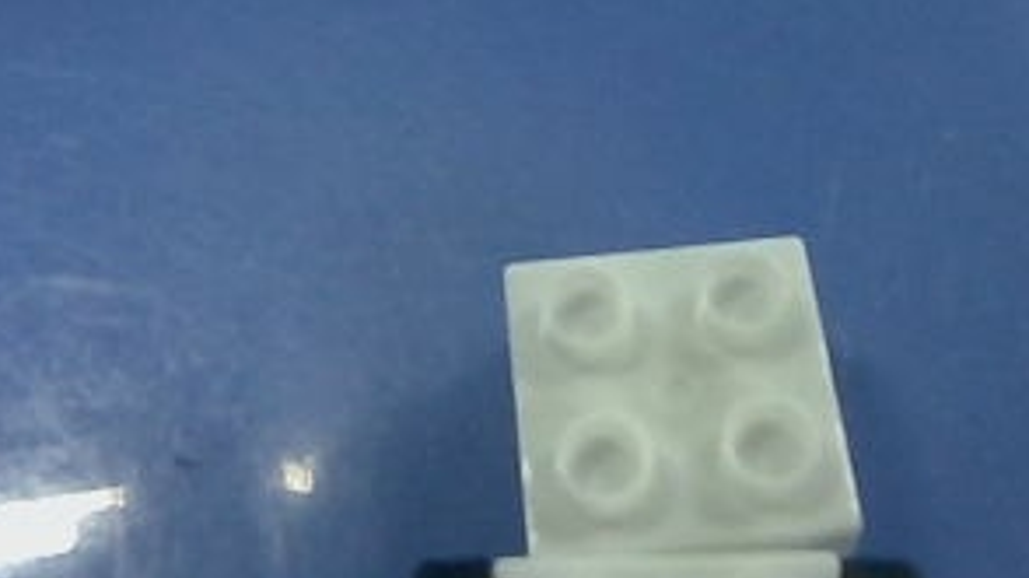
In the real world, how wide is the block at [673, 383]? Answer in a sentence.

The block at [673, 383] is approximately 3.1 centimeters in width.

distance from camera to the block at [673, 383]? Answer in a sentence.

In camera coordinates, the block at [673, 383] has a depth of 16.2 centimeters.

